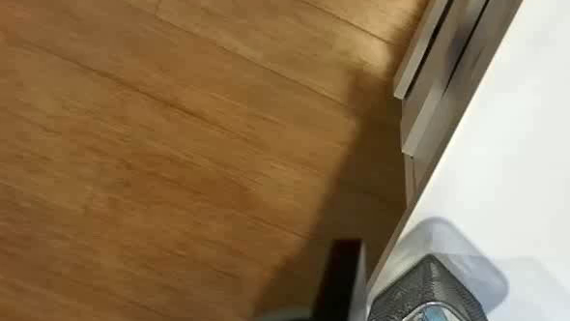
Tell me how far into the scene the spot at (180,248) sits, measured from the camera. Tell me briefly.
1.56 m.

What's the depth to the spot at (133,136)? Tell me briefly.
It's roughly 1.50 m from the lens.

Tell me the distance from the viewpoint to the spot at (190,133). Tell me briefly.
Roughly 1.48 m.

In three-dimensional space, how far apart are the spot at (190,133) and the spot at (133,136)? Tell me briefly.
Roughly 0.11 m.

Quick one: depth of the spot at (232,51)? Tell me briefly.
The camera is 1.42 m from the spot at (232,51).

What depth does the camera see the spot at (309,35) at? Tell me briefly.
The depth is 1.39 m.

